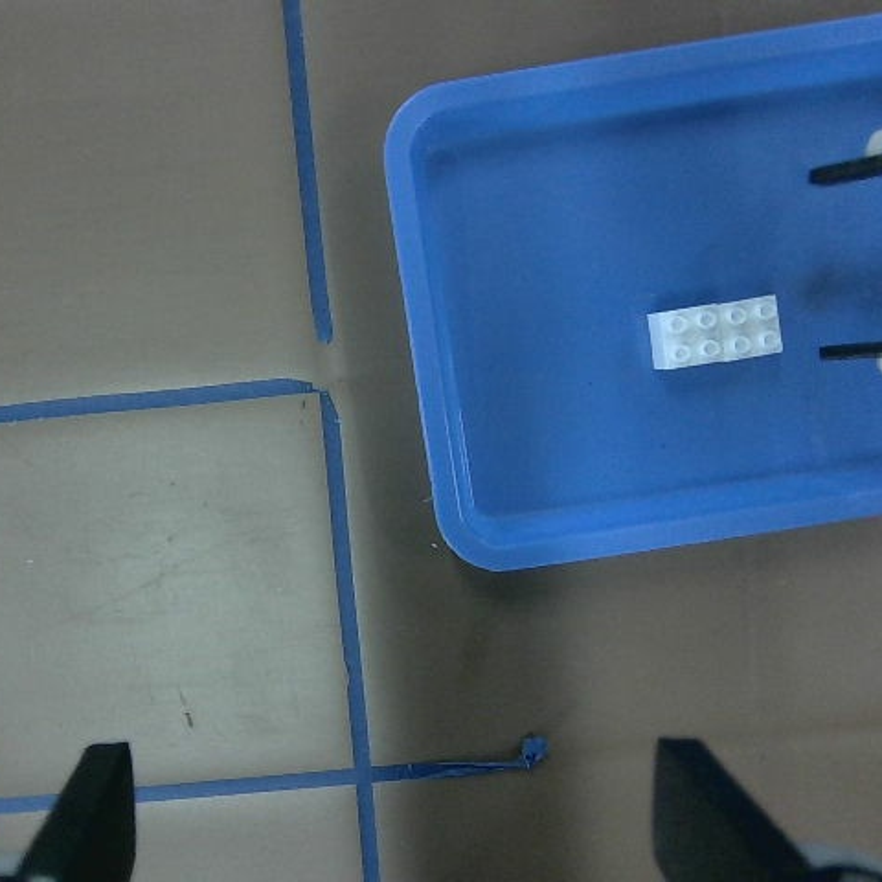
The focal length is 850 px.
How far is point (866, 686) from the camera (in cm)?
51.2
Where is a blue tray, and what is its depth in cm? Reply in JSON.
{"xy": [581, 197], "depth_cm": 48.7}
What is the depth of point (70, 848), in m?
0.11
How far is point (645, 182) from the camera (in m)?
0.49
